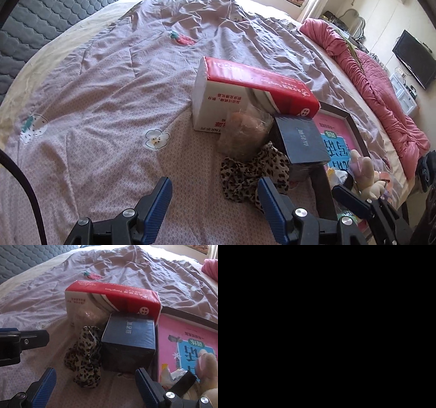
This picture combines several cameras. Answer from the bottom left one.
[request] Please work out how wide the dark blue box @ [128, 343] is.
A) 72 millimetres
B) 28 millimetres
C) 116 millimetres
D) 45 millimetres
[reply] A)
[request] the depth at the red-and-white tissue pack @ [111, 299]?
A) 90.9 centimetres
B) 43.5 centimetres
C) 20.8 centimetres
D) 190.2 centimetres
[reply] C)
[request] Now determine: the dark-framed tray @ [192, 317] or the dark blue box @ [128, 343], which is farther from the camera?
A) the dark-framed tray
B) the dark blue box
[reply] A)
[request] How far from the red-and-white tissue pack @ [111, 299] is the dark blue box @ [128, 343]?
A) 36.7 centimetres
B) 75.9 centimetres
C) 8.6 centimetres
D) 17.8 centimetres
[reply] C)
